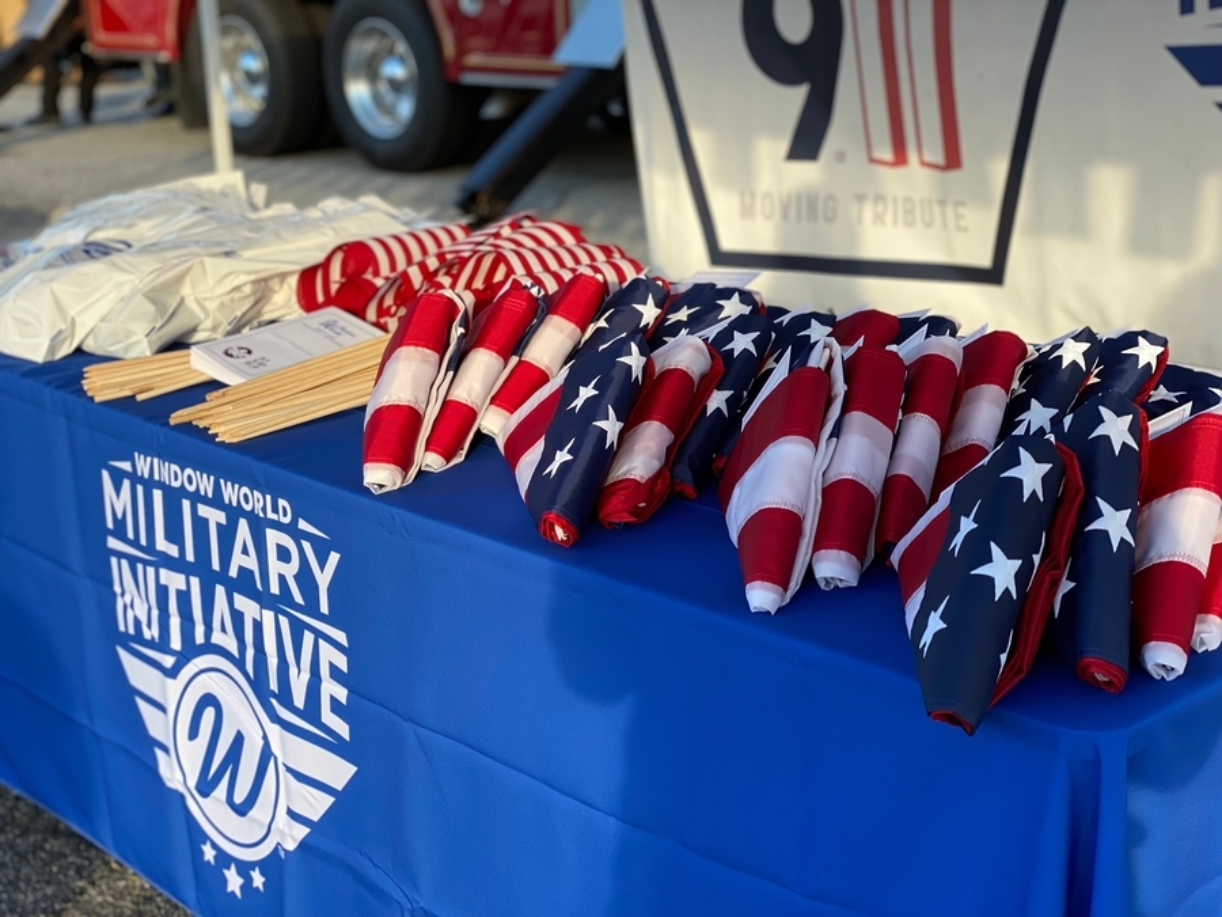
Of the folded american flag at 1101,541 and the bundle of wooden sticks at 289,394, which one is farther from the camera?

The bundle of wooden sticks

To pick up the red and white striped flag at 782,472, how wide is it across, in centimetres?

~9 centimetres

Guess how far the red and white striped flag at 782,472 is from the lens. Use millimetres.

~1787 millimetres

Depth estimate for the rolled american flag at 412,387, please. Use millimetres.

~2025 millimetres

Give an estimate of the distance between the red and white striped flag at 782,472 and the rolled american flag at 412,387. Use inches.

~18 inches

